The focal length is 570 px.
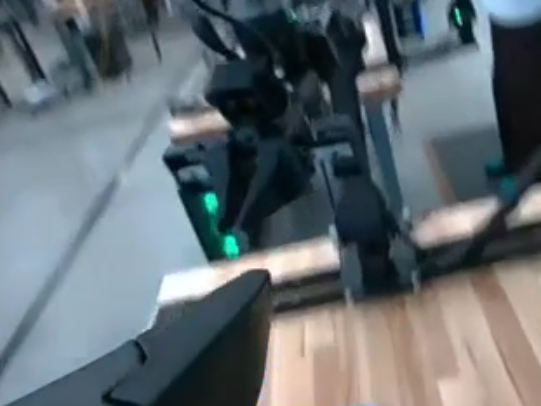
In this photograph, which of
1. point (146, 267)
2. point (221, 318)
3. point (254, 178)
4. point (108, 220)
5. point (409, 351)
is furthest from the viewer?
point (108, 220)

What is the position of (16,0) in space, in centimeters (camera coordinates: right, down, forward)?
(-220.6, -178.8, 541.0)

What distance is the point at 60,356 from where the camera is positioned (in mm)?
2527

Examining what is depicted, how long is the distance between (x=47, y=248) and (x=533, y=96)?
272.1cm

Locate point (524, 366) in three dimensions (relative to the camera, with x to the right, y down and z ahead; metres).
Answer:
(0.327, 0.212, 0.684)

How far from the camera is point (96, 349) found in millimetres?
2488

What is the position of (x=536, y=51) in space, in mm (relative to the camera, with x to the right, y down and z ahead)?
(959, -550, 1904)

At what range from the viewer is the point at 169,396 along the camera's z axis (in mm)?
66

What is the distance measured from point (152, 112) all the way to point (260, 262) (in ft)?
14.117

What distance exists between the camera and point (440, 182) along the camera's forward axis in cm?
265.1

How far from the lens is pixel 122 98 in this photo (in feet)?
18.488

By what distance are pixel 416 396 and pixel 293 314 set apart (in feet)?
0.904

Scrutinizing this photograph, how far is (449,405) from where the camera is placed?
675 mm

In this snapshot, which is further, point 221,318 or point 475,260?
point 475,260

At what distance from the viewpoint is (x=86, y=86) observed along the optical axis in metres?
5.997

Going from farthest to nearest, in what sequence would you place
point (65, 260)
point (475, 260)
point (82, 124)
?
point (82, 124), point (65, 260), point (475, 260)

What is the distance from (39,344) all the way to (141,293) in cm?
46.2

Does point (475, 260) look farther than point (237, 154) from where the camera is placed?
Yes

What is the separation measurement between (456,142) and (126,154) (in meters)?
2.532

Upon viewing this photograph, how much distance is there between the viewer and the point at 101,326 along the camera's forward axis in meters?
2.611

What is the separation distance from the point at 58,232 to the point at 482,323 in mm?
3194

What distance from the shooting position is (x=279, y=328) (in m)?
0.906

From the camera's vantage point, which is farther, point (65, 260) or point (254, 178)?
point (65, 260)
